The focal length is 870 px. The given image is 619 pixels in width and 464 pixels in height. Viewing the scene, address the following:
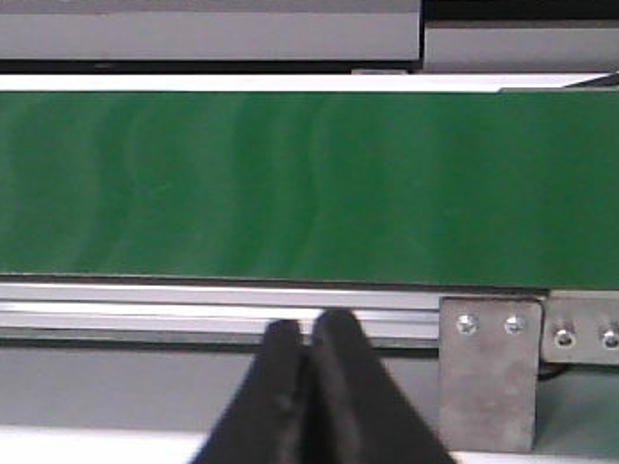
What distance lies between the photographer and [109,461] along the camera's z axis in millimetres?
336

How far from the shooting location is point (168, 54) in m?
0.603

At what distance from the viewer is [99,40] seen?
0.601 m

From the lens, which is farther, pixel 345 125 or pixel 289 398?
pixel 345 125

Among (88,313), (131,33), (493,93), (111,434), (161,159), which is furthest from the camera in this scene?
(131,33)

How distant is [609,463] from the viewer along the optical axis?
1.050ft

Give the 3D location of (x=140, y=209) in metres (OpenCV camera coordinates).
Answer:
(-0.067, -0.009, 0.345)

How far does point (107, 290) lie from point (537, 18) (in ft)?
1.231

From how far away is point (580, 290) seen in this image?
28.8 cm

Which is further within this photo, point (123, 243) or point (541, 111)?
point (541, 111)

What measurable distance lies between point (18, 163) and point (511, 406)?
0.744 ft

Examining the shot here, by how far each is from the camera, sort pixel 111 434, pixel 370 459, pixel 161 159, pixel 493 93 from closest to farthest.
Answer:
pixel 370 459 < pixel 111 434 < pixel 161 159 < pixel 493 93

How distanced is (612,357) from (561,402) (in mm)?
58

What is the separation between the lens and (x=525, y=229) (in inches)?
12.57

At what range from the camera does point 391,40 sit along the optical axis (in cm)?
58.2

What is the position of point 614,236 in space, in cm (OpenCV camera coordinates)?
(10.8, 0.1, 31.2)

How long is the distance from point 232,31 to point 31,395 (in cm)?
30.7

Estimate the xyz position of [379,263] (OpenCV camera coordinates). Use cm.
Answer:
(2.4, 1.1, 30.8)

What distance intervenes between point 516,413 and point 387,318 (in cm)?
5.8

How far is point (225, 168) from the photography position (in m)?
0.367

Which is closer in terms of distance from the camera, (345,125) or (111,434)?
(111,434)

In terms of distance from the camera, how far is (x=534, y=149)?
0.366 meters

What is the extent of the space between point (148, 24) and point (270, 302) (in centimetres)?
34.5
